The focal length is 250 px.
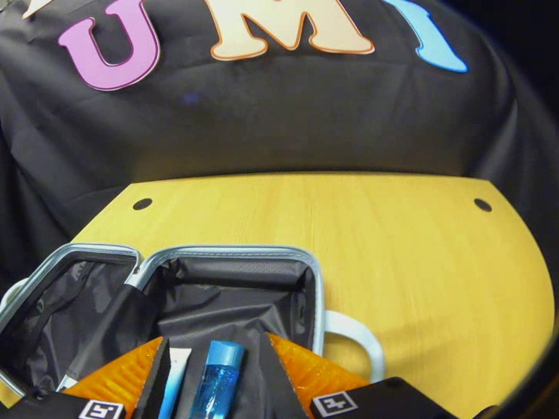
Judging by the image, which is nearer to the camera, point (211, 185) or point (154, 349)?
point (154, 349)

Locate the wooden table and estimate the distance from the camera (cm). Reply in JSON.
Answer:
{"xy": [410, 260], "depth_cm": 37.6}

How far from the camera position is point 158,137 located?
0.542 m

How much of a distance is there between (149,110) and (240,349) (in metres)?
0.585

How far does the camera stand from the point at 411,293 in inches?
12.54

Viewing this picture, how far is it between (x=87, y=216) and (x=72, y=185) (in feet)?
0.462

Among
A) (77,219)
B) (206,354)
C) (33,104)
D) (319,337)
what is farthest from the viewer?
(77,219)

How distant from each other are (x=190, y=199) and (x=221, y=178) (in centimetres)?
11.7

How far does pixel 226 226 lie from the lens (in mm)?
468

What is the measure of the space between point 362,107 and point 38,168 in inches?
38.15

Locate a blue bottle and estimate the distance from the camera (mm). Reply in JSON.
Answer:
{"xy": [209, 399], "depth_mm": 166}

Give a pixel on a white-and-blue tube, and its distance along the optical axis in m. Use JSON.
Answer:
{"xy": [175, 383], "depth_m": 0.187}

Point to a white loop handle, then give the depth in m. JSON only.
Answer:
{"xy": [359, 333], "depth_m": 0.217}

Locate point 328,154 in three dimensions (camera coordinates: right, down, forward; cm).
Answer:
(12.5, -15.2, 58.8)

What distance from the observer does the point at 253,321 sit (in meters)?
0.276

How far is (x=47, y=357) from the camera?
15.9 centimetres

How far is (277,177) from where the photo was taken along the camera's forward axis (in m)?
0.629

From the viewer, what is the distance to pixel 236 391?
0.620ft

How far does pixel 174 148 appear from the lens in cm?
56.7

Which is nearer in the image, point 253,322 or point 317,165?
point 253,322

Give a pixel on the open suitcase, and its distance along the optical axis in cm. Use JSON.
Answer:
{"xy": [240, 250], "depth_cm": 29.8}

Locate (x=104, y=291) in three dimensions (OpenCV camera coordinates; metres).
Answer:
(-0.250, 0.136, 0.275)
